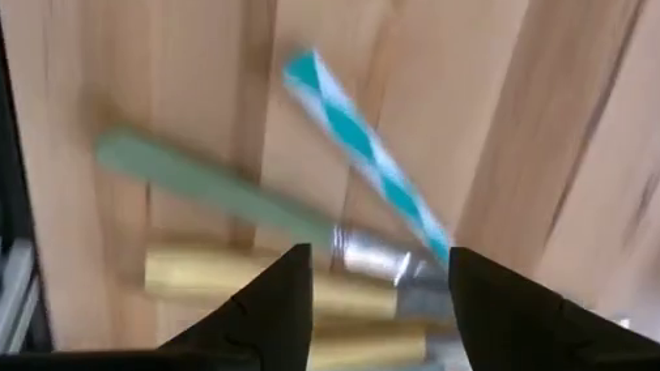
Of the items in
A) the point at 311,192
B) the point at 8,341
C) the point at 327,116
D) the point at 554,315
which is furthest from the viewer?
the point at 8,341

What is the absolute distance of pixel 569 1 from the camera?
142mm

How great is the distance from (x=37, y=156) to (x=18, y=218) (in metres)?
0.031

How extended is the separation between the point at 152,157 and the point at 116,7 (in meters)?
0.052

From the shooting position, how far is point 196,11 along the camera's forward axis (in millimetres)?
147

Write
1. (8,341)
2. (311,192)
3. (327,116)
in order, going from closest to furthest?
1. (327,116)
2. (311,192)
3. (8,341)

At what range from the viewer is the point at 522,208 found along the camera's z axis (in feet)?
0.574

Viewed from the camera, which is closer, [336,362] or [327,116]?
[327,116]

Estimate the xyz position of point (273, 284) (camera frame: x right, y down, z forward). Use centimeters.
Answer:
(-1.0, 1.9, 8.1)

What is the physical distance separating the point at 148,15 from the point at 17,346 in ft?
0.553

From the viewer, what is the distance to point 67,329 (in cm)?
20.6

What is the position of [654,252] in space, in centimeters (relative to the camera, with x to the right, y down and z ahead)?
(14.7, 3.1, 18.3)

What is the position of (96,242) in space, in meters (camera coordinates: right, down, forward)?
(-0.100, 0.025, 0.186)

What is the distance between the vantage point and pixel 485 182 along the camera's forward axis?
0.170 meters

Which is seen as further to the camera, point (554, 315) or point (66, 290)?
point (66, 290)

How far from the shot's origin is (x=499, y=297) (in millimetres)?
76

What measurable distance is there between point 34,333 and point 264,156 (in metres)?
0.147

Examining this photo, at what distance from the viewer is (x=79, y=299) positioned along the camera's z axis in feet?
0.653

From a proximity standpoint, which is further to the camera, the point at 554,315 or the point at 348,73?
the point at 348,73

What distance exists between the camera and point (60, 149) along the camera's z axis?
0.555ft

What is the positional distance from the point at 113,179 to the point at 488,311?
152mm

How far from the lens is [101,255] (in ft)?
0.620

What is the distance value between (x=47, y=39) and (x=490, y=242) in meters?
0.188
